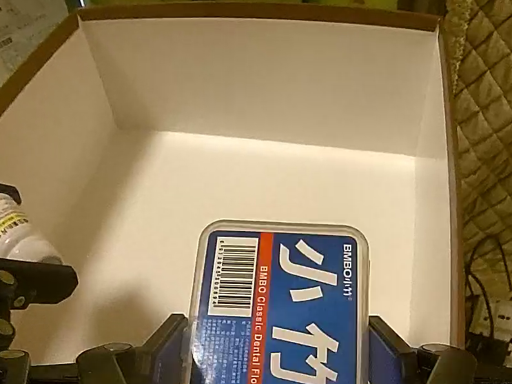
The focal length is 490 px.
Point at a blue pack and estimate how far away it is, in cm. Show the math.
Pixel: (277, 310)
Opposite edges: (190, 339), (365, 345)
Span in pixels = √((365 - 190)² + (345 - 339)²) = 175 px
True span ≈ 4.7 cm
Distance = focal length · true span / span in pixels = 490 · 4.7 / 175 = 13.2 cm
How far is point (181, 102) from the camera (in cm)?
35.2
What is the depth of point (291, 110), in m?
0.337
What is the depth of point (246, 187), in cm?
34.1
